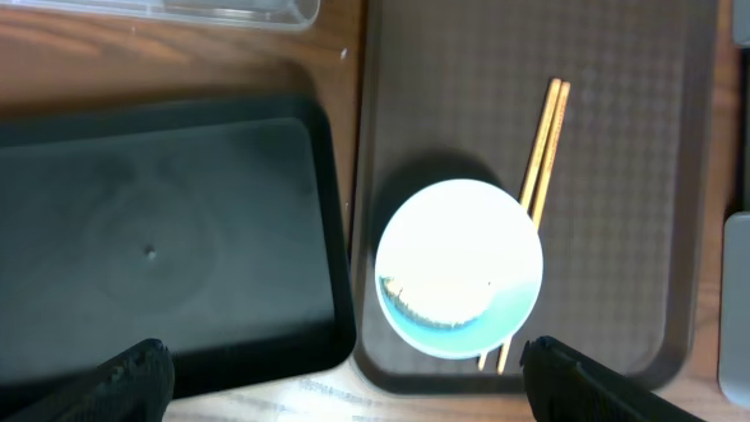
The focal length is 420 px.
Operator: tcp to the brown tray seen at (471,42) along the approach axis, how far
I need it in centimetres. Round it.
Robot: Roughly 29 cm.
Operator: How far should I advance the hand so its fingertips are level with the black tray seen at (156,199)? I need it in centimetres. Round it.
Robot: Around 20 cm forward.
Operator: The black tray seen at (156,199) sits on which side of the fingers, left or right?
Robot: Left, that's it.
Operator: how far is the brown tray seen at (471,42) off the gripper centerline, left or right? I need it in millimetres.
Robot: It's 101 mm to the right.
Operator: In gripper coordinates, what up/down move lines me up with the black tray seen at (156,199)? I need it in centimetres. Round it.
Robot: You'd move 5 cm down.
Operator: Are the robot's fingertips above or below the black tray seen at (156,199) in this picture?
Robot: In the picture, the robot's fingertips are below the black tray seen at (156,199).
